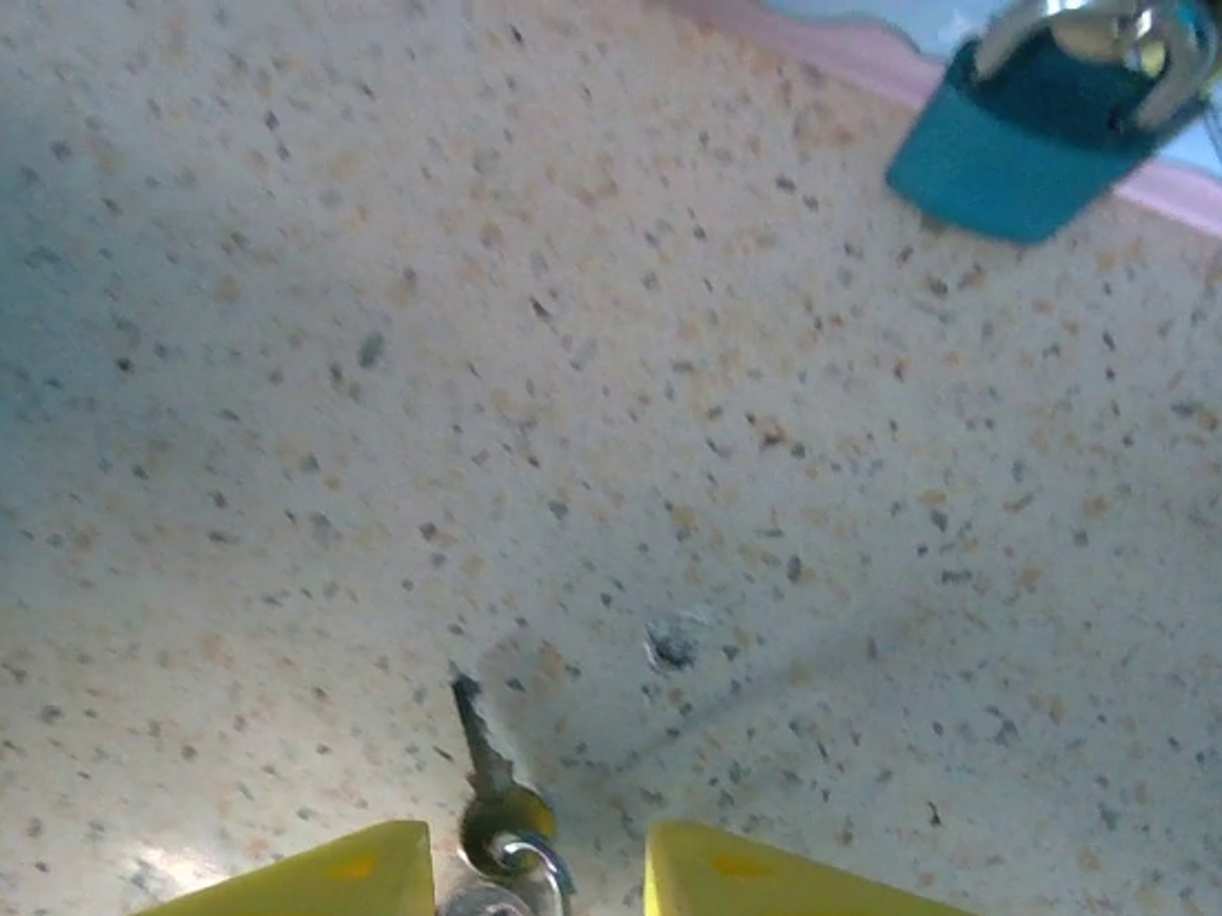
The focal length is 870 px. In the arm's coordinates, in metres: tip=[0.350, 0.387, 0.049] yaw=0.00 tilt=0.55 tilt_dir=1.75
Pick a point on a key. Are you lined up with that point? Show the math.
Key: pixel (482, 768)
Going straight down, the gripper lands at: (563, 795)
Gap right in the image ≈ -0.012 m
Gap up in the image ≈ 0.004 m
Image right, in the arm's axes = (cos(yaw), sin(yaw)) = (cos(0.00), sin(0.00)) = (1.000, 0.000)
Image up, in the arm's axes = (-sin(yaw), cos(yaw)) = (0.000, 1.000)
Move = gap right · image right + gap up · image up = -0.012 · (1.000, 0.000) + 0.004 · (0.000, 1.000) = (-0.012, 0.004) m
Goal = tip + move = (0.350, 0.387) + (-0.012, 0.004) = (0.338, 0.391) m
Length of the move = √((-0.012)² + 0.004²) = 0.013 m
Lined up (within 0.02 m)? 0.013 < 0.02, so yes
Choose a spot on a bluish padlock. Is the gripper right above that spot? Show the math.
Bluish padlock: pixel (1036, 123)
Going straight down, the gripper lands at: (563, 795)
Gap right in the image ≈ 0.057 m
Gap up in the image ≈ 0.083 m
Image right, in the arm's axes = (cos(yaw), sin(yaw)) = (cos(0.00), sin(0.00)) = (1.000, 0.000)
Image up, in the arm's axes = (-sin(yaw), cos(yaw)) = (0.000, 1.000)
Move = gap right · image right + gap up · image up = 0.057 · (1.000, 0.000) + 0.083 · (0.000, 1.000) = (0.057, 0.083) m
Goal = tip + move = (0.350, 0.387) + (0.057, 0.083) = (0.407, 0.470) m
Length of the move = √(0.057² + 0.083²) = 0.101 m
Lined up (within 0.02 m)? 0.101 ≥ 0.02, so no
